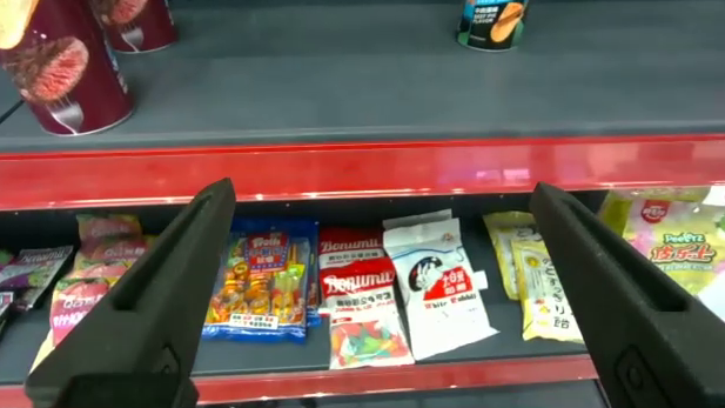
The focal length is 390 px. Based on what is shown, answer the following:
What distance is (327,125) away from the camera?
28.7 cm

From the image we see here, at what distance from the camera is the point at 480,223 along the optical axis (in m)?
0.773

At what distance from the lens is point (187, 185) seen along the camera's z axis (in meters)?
0.274

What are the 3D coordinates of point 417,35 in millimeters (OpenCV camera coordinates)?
(60, -183, 422)

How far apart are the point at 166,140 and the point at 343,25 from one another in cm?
26.4

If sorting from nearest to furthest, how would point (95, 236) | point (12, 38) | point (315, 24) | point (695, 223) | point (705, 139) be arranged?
point (12, 38), point (705, 139), point (315, 24), point (695, 223), point (95, 236)

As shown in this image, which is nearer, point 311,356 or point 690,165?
point 690,165

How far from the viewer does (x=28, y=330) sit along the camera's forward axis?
626mm

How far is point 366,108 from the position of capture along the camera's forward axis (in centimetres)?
30.5

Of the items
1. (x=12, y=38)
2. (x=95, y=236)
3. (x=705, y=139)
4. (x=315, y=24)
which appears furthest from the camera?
(x=95, y=236)

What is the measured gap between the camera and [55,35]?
0.238 metres

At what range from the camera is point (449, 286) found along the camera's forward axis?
0.629m

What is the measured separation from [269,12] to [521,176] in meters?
0.372

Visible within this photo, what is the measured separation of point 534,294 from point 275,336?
16.74 inches

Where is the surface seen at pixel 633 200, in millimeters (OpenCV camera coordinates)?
(401, -5, 570)

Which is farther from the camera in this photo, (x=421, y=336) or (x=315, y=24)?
(x=421, y=336)

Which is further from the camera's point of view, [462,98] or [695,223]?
[695,223]

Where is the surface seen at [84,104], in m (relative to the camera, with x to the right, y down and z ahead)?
(-0.195, -0.070, 0.266)

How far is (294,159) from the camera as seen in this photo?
273 millimetres

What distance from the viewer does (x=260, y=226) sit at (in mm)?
714

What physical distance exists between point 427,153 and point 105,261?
64.8 centimetres

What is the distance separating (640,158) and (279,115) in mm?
271

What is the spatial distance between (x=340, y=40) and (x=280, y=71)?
0.092 m
